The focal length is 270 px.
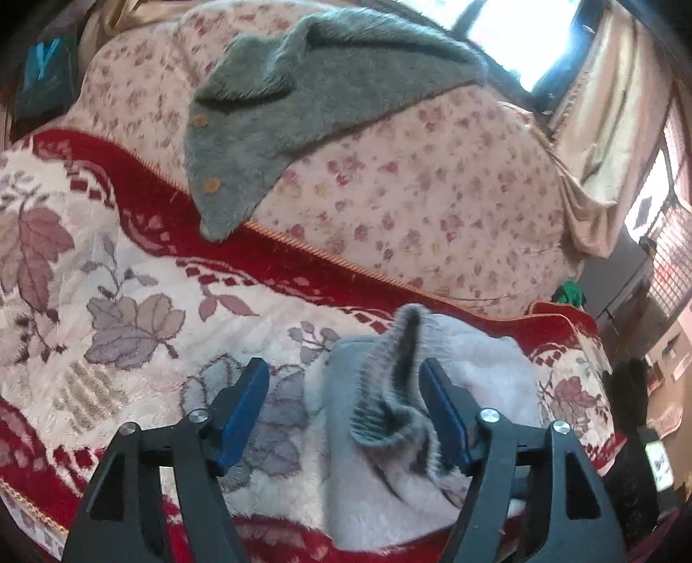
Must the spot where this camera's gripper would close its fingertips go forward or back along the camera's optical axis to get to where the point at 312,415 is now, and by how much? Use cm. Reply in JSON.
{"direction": "forward", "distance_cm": 10.6}

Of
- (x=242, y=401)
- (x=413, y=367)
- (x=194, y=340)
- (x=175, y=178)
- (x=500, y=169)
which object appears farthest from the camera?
(x=500, y=169)

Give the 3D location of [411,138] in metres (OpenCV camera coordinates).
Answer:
(0.132, -0.297, 0.446)

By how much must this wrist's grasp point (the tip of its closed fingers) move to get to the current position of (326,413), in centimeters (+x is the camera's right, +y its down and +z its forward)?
(-1.7, 8.4, 11.0)

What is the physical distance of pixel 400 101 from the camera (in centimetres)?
39.2

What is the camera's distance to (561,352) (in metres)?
0.530

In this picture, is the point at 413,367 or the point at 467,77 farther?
the point at 467,77

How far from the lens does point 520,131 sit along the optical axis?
0.490m

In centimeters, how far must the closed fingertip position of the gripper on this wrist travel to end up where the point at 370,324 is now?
28.1

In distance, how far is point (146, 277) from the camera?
0.928 feet

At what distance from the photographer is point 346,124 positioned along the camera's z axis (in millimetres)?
391

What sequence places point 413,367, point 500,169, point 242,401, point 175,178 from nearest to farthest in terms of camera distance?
point 242,401
point 413,367
point 175,178
point 500,169

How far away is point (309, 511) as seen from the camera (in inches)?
6.44

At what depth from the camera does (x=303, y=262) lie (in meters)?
0.443

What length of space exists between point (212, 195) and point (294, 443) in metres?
0.361

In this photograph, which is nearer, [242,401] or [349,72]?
[242,401]

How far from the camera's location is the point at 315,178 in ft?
1.408

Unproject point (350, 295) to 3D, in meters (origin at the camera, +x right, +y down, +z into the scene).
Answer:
(0.011, 0.007, 0.461)

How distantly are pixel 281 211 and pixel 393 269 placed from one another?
0.232 metres

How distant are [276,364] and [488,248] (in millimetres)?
553

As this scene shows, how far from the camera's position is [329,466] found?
20.3 centimetres

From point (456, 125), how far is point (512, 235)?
339mm

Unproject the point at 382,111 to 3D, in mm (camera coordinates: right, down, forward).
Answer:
(69, -323, 394)

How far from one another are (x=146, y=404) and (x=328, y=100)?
482 millimetres

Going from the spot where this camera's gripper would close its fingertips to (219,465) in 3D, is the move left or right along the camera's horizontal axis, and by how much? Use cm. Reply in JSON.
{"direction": "left", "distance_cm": 3.6}

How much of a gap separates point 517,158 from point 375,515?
74.5 centimetres

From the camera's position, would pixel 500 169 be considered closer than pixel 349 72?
No
